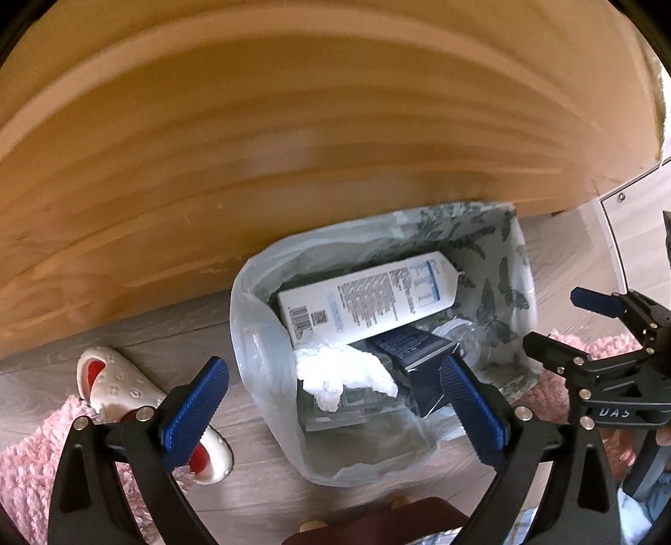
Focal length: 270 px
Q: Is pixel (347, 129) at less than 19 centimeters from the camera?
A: Yes
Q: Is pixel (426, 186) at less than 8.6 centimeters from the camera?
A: No
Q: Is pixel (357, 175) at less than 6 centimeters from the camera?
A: No
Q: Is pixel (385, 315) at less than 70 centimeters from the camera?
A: Yes
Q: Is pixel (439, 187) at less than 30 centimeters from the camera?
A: Yes
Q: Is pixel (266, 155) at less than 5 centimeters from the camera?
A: No
